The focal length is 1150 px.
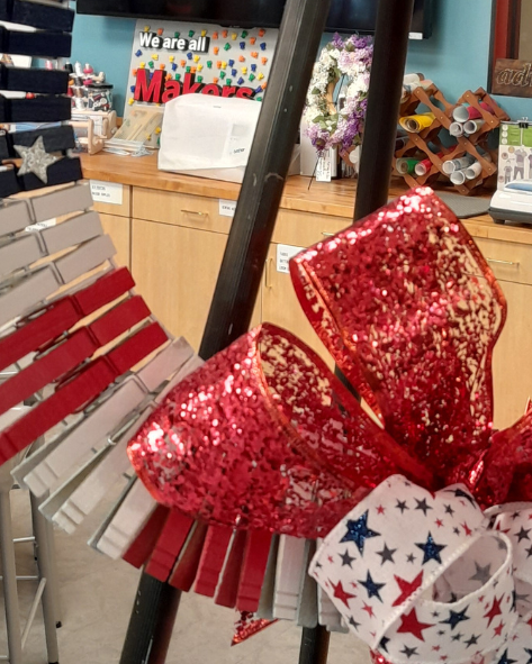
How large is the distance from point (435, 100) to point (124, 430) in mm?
3107

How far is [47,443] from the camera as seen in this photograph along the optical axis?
57 centimetres

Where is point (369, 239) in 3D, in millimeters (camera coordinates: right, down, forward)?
(46, -41, 510)

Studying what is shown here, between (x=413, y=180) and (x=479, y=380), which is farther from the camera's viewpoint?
(x=413, y=180)

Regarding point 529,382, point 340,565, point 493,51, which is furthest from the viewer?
point 493,51

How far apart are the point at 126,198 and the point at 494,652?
11.1 ft

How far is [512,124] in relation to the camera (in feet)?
11.0

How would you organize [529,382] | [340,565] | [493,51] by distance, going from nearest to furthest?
[340,565] → [529,382] → [493,51]

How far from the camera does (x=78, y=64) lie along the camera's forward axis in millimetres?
4654

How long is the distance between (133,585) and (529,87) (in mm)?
1863

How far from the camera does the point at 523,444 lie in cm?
55

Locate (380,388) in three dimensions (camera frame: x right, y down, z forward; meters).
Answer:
(0.05, 0.03, 0.53)

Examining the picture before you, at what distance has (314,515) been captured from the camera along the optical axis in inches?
20.8

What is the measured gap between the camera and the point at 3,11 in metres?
0.55

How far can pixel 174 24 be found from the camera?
14.3 ft

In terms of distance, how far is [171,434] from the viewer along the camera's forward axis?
0.52 meters

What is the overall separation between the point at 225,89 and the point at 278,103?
12.2 feet

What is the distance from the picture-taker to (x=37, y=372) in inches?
22.0

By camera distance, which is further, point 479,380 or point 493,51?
point 493,51

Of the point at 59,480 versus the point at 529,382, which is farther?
the point at 529,382

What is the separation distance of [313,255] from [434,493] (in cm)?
12

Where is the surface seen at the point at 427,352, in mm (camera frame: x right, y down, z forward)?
(74, 9, 525)

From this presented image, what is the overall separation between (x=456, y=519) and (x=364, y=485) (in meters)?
0.05
